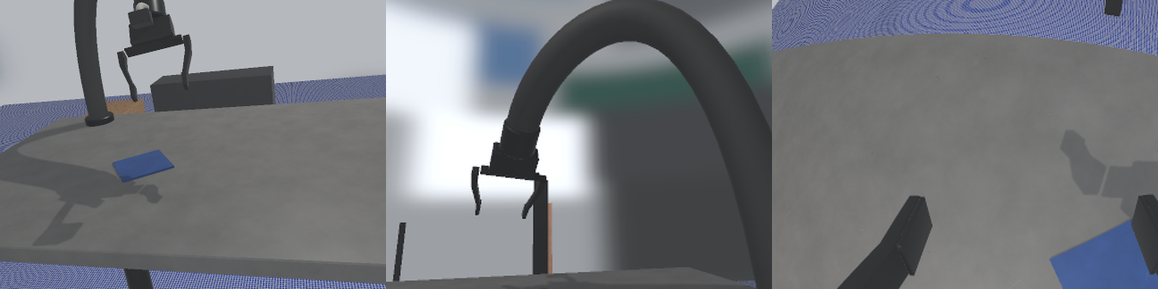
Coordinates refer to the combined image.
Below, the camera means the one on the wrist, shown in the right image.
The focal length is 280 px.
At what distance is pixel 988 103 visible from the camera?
334mm

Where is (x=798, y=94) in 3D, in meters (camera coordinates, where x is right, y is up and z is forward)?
(-0.327, 0.098, 0.484)

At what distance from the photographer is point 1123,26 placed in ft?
4.56

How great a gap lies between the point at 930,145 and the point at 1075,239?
0.640 feet

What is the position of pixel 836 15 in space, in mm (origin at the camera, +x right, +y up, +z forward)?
(-1296, 1226, 2391)

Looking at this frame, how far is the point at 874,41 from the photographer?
18.00 inches

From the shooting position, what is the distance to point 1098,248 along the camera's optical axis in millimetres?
232

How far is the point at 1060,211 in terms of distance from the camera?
262mm

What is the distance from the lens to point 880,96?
1.305ft

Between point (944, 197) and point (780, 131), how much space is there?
0.38m

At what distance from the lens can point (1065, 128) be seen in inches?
11.52

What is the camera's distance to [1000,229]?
0.28 m

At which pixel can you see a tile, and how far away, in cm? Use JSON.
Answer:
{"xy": [1111, 288], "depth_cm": 21.4}
